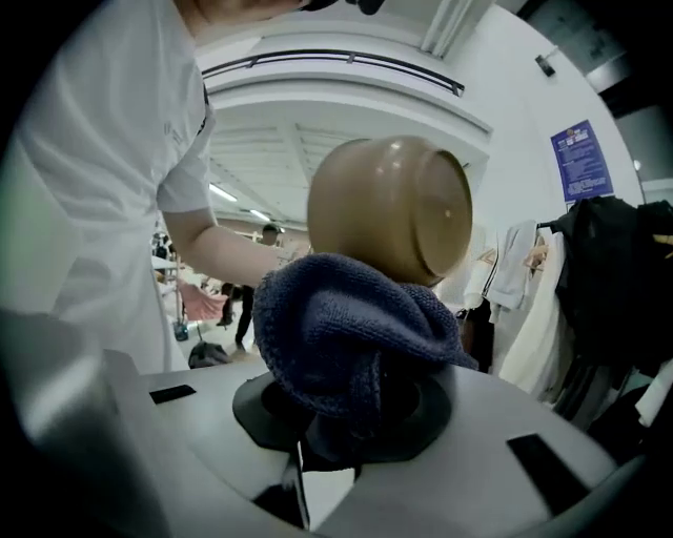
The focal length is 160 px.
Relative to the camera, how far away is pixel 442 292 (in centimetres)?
101.9

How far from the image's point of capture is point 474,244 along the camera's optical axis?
982 millimetres

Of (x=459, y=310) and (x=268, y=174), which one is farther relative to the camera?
(x=268, y=174)

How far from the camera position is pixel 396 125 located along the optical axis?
3.353 feet

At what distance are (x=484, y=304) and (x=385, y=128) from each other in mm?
1546

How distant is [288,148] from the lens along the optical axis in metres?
1.807

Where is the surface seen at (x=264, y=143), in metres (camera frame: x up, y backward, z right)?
(1.727, -1.731, -1.089)

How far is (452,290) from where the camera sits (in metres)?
1.002

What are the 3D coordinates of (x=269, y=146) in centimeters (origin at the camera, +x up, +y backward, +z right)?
(171.8, -180.3, -103.7)

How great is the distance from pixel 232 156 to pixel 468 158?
323.3 centimetres

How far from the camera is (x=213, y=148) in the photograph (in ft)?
5.739

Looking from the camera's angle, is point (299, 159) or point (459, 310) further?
point (299, 159)

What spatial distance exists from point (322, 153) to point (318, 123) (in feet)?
1.864

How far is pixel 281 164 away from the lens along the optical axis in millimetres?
2227

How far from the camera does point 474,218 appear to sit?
1.094 meters

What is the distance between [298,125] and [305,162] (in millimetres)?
760

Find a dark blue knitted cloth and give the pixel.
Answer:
(347,330)

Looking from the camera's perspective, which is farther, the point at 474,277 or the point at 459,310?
the point at 459,310
